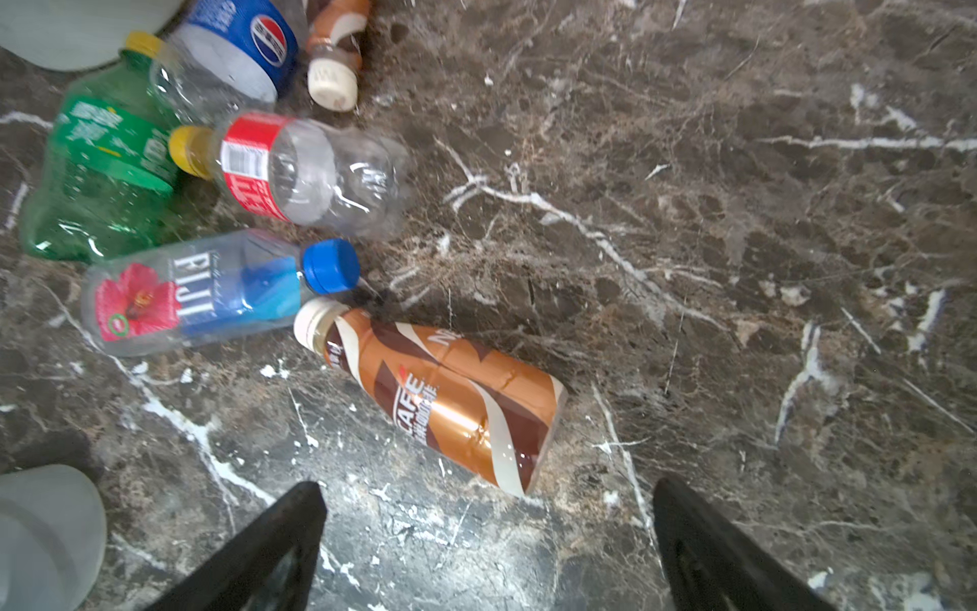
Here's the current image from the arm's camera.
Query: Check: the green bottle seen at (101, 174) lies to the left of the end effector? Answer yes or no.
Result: Yes.
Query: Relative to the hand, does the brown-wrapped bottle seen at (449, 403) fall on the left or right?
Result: left
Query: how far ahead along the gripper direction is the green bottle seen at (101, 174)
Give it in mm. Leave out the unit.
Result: 176
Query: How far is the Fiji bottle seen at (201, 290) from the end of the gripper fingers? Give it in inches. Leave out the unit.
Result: 7.8
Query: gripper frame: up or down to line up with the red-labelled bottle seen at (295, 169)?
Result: up
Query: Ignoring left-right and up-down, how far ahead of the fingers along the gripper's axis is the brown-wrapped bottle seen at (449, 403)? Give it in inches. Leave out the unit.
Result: 2.5
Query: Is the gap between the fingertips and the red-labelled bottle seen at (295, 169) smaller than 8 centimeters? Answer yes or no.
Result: No.
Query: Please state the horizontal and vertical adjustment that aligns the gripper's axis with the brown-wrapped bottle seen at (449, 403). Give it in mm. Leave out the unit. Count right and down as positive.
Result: [-17, 26]
